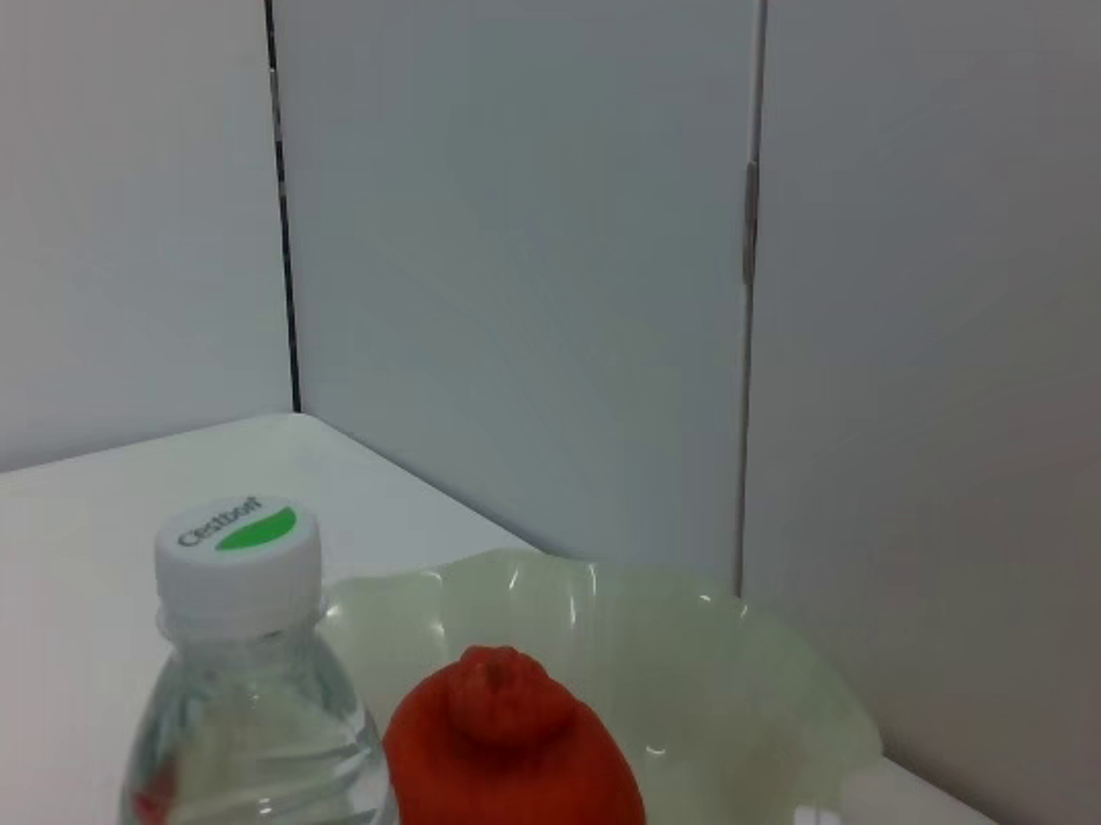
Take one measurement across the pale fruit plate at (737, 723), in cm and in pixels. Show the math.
True span ≈ 20.1 cm
Edges: (342, 581), (858, 767)
Span in the image = sqrt((858 - 342)^2 + (767 - 581)^2) = 548 px
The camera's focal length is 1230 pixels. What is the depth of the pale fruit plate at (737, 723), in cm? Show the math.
Depth = focal length * true span / span in the image = 1230 * 20.1 / 548 = 45.1 cm
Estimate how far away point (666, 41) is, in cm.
49.7
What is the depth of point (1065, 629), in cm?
40.5
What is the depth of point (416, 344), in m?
0.70
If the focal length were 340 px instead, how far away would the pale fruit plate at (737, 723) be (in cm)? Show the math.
Depth = focal length * true span / span in the image = 340 * 20.1 / 548 = 12.5 cm
